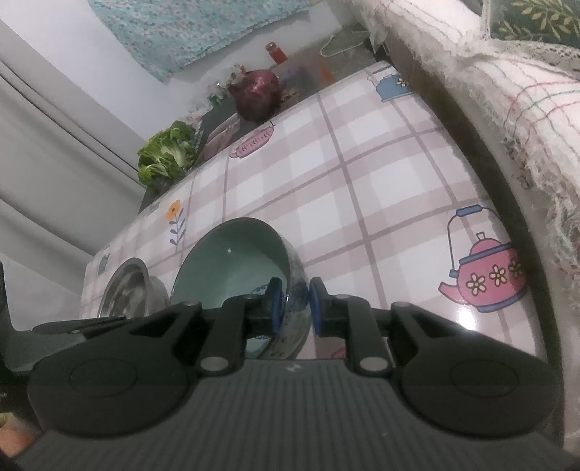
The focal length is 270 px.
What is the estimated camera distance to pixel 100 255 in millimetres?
526

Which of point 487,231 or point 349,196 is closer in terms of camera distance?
point 487,231

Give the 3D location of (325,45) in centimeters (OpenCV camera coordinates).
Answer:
(19.3, -109.5, 144.2)

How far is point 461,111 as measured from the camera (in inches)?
7.67

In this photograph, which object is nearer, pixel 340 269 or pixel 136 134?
pixel 340 269

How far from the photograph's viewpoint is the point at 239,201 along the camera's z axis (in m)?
0.302

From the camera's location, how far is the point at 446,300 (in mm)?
142

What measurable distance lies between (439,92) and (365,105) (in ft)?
0.269

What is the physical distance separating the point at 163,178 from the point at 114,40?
1734 mm

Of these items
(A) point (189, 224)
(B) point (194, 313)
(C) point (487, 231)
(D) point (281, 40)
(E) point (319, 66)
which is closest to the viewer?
(B) point (194, 313)

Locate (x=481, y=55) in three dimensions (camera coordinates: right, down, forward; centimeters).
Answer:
(13.7, -12.1, 13.5)

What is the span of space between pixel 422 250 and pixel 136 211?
1.853 m

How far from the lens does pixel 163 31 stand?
1.339 m

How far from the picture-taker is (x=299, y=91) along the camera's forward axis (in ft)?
1.484

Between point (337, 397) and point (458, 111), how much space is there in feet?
0.811

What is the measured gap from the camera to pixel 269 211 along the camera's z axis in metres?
0.265

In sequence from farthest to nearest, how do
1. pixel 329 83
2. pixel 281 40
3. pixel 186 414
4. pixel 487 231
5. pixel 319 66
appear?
pixel 281 40
pixel 319 66
pixel 329 83
pixel 487 231
pixel 186 414

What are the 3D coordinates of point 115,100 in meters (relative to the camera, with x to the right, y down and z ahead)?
(-1.127, -0.752, 1.306)

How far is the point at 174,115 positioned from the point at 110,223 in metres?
0.917

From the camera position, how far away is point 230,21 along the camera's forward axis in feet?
4.551

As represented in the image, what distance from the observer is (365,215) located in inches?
8.00

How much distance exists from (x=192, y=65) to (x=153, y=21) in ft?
1.568

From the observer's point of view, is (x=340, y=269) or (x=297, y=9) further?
(x=297, y=9)
